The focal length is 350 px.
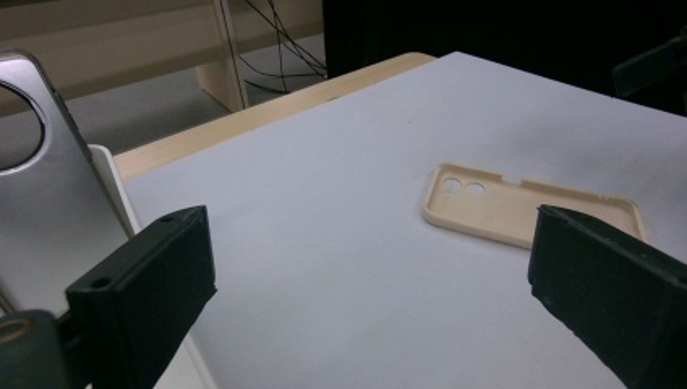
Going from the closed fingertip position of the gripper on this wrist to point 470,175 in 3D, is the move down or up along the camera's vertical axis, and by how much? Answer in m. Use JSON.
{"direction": "up", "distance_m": 0.025}

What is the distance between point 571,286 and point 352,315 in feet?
0.565

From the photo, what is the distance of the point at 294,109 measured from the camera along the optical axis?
0.513 meters

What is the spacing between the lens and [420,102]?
470 millimetres

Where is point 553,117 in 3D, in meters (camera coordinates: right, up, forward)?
(0.262, 0.095, 0.430)

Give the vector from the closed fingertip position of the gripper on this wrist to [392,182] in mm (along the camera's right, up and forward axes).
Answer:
(40, 18, 230)

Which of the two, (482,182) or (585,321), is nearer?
(585,321)

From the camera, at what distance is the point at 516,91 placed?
48.9cm

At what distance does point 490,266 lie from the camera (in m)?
0.262

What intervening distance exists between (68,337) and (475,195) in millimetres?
314

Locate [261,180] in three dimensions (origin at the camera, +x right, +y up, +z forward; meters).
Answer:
(-0.079, 0.013, 0.350)

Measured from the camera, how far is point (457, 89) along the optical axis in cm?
49.8

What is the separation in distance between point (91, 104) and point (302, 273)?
235.8 cm

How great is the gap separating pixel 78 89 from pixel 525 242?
162.0cm

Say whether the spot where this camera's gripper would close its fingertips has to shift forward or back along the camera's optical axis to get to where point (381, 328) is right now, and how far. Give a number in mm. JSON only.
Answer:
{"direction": "forward", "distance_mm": 115}

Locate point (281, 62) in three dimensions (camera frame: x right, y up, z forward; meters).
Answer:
(-0.396, 0.868, 2.307)

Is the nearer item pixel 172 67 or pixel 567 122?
pixel 567 122

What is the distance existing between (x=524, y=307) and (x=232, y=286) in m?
0.204

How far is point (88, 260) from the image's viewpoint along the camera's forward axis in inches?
8.65

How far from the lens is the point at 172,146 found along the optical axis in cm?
44.5

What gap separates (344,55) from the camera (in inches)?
62.04

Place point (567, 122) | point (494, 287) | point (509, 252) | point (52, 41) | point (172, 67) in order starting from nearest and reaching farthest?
point (494, 287)
point (509, 252)
point (567, 122)
point (52, 41)
point (172, 67)

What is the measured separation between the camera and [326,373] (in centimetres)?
20.6

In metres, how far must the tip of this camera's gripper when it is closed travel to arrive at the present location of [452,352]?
0.148

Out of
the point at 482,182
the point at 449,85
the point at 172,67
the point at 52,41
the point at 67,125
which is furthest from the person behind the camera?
the point at 172,67

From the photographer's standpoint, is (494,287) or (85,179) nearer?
(85,179)

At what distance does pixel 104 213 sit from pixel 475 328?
9.93 inches
